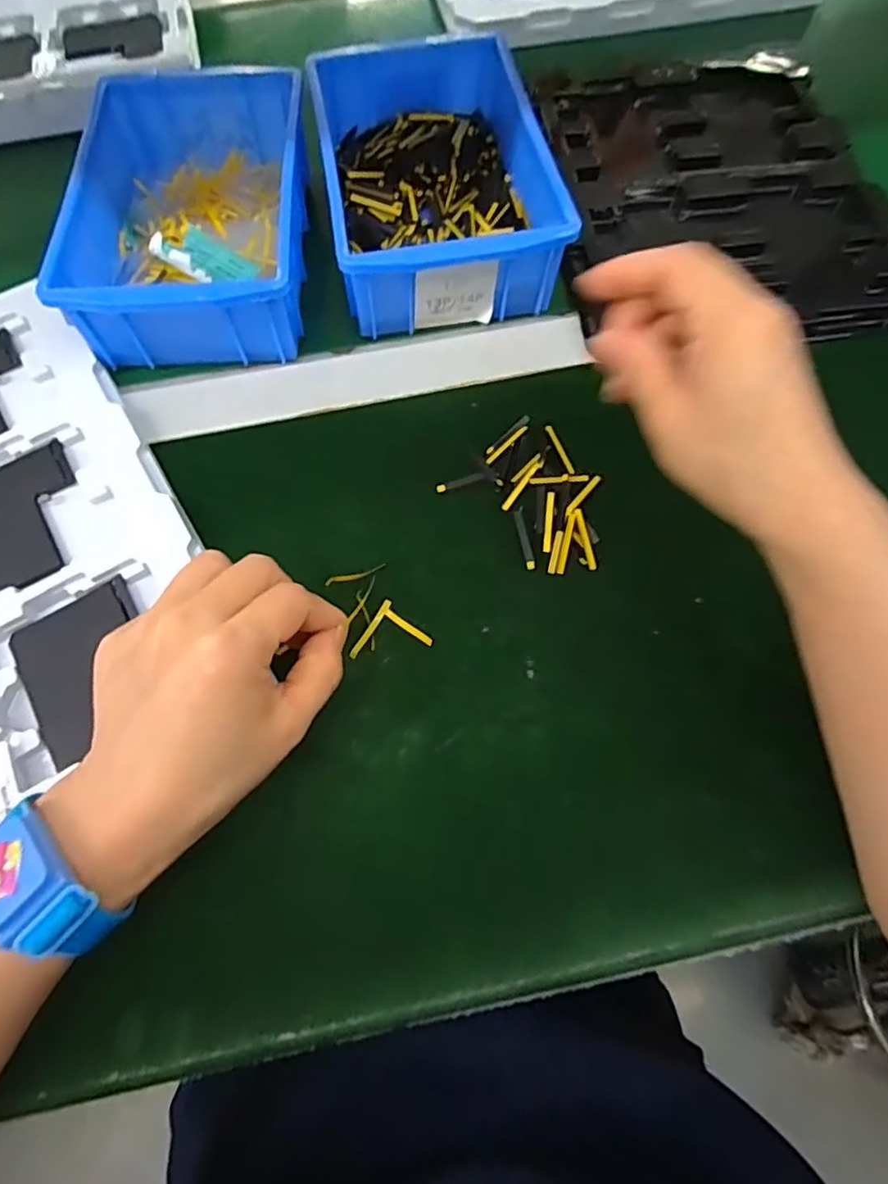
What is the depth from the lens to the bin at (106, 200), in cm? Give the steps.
Edges: (170, 72), (170, 367)
True span across the view ≈ 18.5 cm
Span in the image = 367 − 72 = 295 px
Focal length ≈ 610 px
Depth = focal length × true span / span in the image = 610 × 18.5 / 295 = 38.3 cm
